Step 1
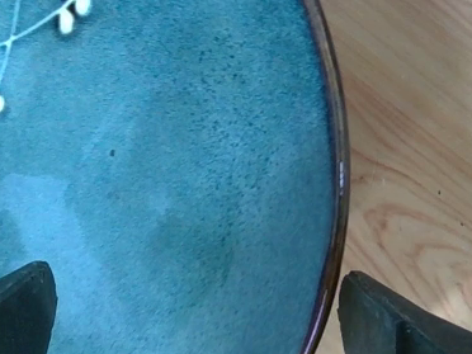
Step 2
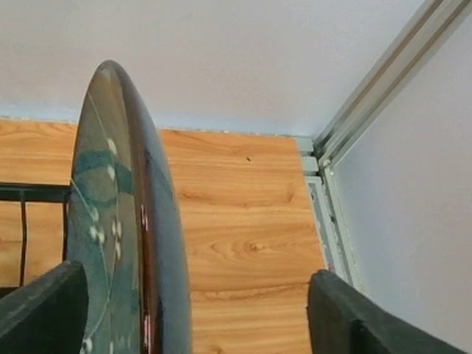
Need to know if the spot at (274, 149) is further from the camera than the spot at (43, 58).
yep
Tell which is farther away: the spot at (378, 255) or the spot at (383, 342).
spot at (378, 255)
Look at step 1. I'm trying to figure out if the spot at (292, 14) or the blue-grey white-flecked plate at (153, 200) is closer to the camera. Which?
spot at (292, 14)
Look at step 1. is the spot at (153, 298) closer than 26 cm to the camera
yep
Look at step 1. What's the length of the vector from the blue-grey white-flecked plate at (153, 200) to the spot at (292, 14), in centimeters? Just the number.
7
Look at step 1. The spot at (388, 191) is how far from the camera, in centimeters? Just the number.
19
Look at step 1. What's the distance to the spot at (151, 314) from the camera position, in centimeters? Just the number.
18
